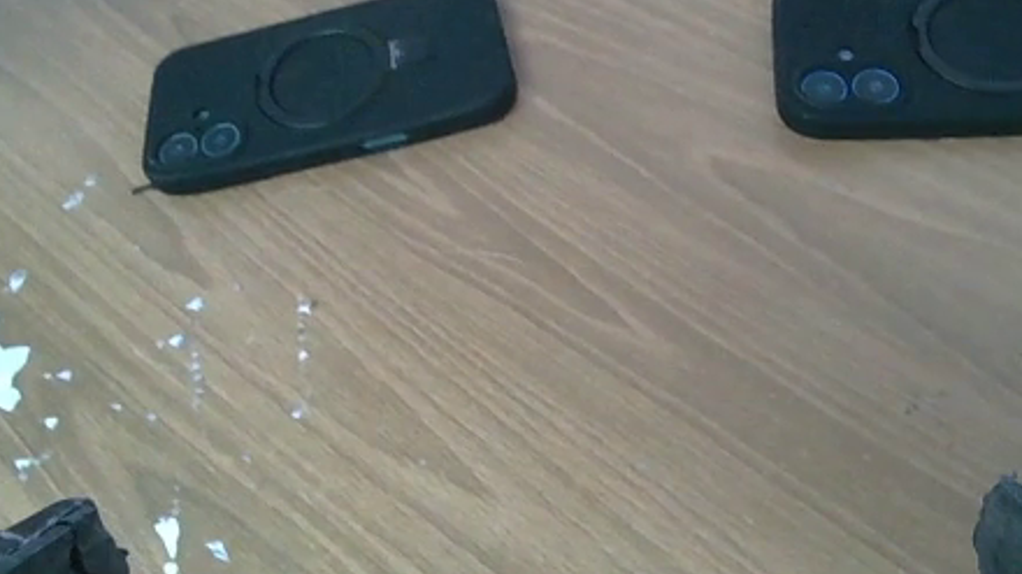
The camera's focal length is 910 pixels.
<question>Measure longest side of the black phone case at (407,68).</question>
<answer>About 0.151 m</answer>
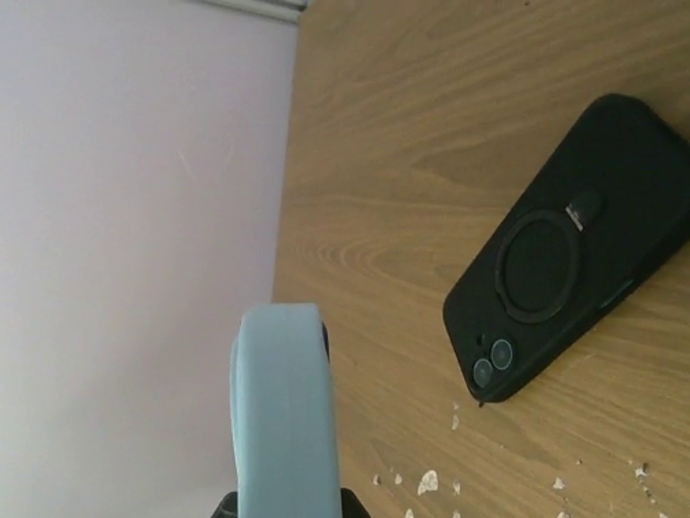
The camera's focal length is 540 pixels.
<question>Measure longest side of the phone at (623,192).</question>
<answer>About 0.150 m</answer>
